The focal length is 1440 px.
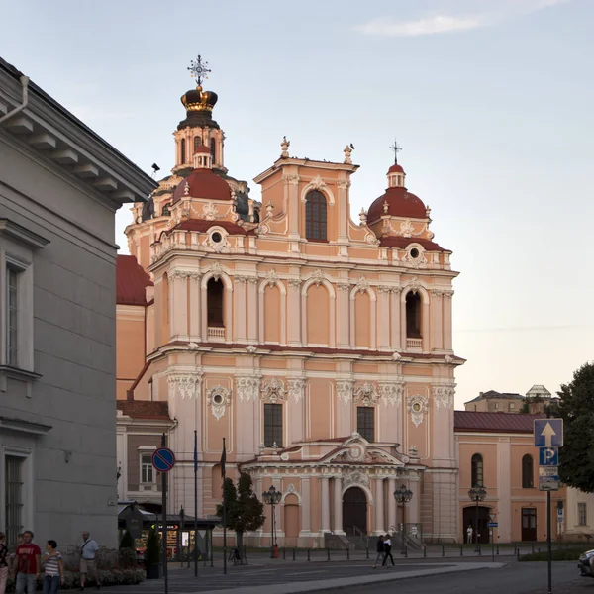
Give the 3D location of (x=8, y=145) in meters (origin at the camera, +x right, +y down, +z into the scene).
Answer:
(-5.47, -2.88, 27.28)

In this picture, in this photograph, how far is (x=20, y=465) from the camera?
28.1 m

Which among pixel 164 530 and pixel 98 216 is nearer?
pixel 164 530

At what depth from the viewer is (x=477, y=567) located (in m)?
52.7

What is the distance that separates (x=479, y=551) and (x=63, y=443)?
160 feet

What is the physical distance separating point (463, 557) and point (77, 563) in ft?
136

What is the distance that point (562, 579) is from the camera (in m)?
41.2

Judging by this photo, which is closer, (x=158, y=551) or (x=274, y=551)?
(x=158, y=551)

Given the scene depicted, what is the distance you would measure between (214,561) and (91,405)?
3708 centimetres

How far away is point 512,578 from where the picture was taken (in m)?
42.6

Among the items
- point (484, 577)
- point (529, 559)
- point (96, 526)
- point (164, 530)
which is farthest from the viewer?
point (529, 559)

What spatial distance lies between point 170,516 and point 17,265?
37757mm

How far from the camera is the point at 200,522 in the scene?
62.4 meters

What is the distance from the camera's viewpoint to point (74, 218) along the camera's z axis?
3114 centimetres

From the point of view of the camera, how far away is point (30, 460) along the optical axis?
28172 mm

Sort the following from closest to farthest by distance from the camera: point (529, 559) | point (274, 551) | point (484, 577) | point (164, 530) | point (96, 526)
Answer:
1. point (164, 530)
2. point (96, 526)
3. point (484, 577)
4. point (529, 559)
5. point (274, 551)

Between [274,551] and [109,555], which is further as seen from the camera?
[274,551]

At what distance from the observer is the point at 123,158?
105ft

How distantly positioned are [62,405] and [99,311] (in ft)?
10.9

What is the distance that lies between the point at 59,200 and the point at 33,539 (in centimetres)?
706

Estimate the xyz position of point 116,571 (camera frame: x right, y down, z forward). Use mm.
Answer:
(-4363, 6634, 34750)

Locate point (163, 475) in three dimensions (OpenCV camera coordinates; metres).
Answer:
(-2.63, 3.53, 28.42)

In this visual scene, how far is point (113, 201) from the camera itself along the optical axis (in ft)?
109
